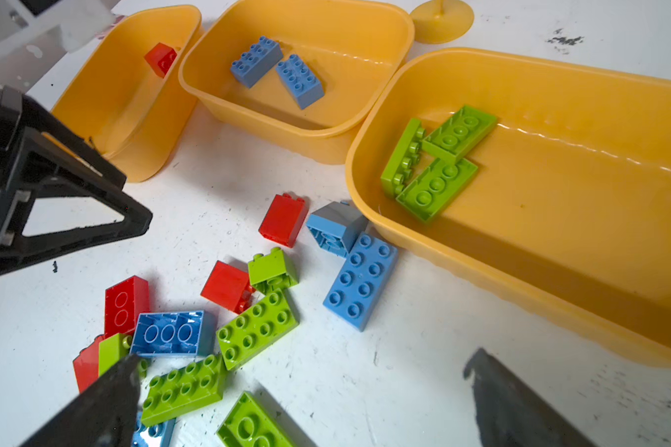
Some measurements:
- Is the measured width of the small green brick at (267, 321) above 6 cm?
[A] No [B] Yes
- A
- The gripper's maximum opening is 2 cm. Is the small red lego at (227, 288) too wide to go between the fingers?
[A] Yes [B] No
- A
- With respect to the small red lego at (227, 288), what is the relative position of the small green brick at (267, 321) along the camera's left/right, up/down and forward/back axes?
[A] 3.7 cm left; 1.9 cm down; 1.9 cm back [B] 3.7 cm right; 1.9 cm down; 1.9 cm back
- B
